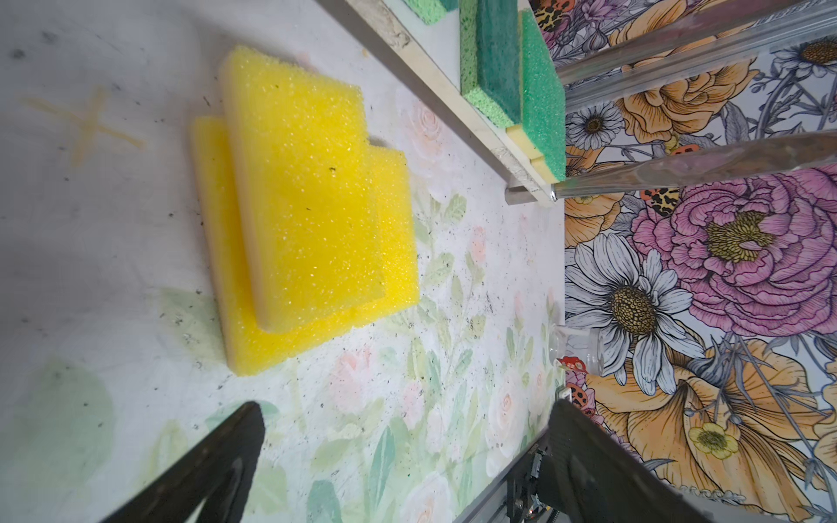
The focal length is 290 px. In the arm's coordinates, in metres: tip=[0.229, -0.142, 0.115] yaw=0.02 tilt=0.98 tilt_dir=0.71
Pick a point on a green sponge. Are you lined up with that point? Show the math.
Green sponge: at (489, 40)
Spot straight below the gripper: (276, 370)
Gap right in the picture ≈ 0.114 m
Gap up in the picture ≈ 0.202 m
Picture right, in the arm's axes = (cos(yaw), sin(yaw)) = (cos(0.02), sin(0.02)) = (1.000, 0.020)
Picture up, in the arm's axes = (-sin(yaw), cos(yaw)) = (-0.020, 1.000)
Move = gap right × picture right + gap up × picture up = 0.114 × (1.000, 0.020) + 0.202 × (-0.020, 1.000) = (0.110, 0.204) m
Target = tip + move = (0.229, -0.142) + (0.110, 0.204) = (0.339, 0.062) m
Distance to move = √(0.110² + 0.204²) = 0.232 m
Lined up (within 0.02 m)? 0.232 ≥ 0.02, so no
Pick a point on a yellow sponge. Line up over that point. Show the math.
Yellow sponge: at (294, 115)
Spot straight below the gripper: (276, 370)
Gap right in the picture ≈ -0.008 m, ignoring height (the point only appears right of the landing spot because of the viewpoint)
Gap up in the picture ≈ 0.115 m
Picture right, in the arm's axes = (cos(yaw), sin(yaw)) = (cos(0.02), sin(0.02)) = (1.000, 0.020)
Picture up, in the arm's axes = (-sin(yaw), cos(yaw)) = (-0.020, 1.000)
Move = gap right × picture right + gap up × picture up = -0.008 × (1.000, 0.020) + 0.115 × (-0.020, 1.000) = (-0.010, 0.115) m
Target = tip + move = (0.229, -0.142) + (-0.010, 0.115) = (0.219, -0.027) m
Distance to move = √((-0.010)² + 0.115²) = 0.115 m
Lined up before moving (within 0.02 m)? 0.115 ≥ 0.02, so no
